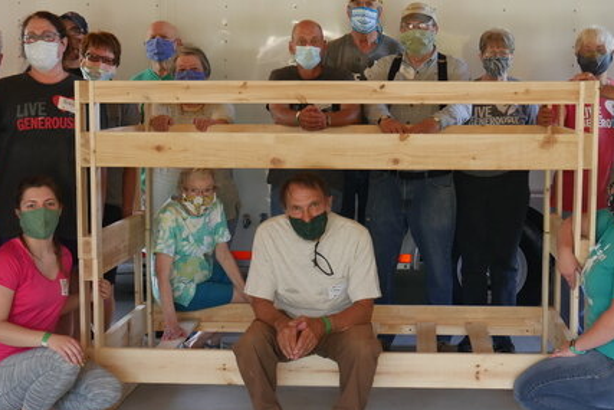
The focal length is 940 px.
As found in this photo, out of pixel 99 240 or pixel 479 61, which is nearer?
pixel 99 240

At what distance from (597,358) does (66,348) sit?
7.53 feet

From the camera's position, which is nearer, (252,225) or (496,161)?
(496,161)

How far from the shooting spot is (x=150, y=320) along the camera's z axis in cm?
540

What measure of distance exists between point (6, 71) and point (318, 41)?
2319 mm

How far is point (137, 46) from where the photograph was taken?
20.5 feet

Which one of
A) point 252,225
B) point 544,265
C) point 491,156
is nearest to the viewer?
point 491,156

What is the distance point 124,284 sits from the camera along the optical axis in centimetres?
801

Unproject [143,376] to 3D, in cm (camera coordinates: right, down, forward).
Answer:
(-78, 82, 451)

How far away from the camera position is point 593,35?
550 centimetres

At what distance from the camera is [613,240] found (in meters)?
3.99

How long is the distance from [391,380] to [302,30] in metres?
2.11

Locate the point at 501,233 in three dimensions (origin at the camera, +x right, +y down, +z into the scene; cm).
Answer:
(112, 17, 537)

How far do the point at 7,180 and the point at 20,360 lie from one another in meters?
0.87

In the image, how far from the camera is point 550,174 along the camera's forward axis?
518 centimetres

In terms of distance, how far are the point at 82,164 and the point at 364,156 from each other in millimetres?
1299

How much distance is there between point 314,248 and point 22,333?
1.35 m

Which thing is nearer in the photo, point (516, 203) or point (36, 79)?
point (36, 79)

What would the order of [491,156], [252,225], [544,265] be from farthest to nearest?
1. [252,225]
2. [544,265]
3. [491,156]

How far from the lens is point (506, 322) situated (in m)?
5.31

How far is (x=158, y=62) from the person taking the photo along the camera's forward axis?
5.85m

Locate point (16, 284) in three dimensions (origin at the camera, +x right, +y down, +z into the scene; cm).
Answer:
(-126, 34, 411)

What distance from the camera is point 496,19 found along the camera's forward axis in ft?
19.9
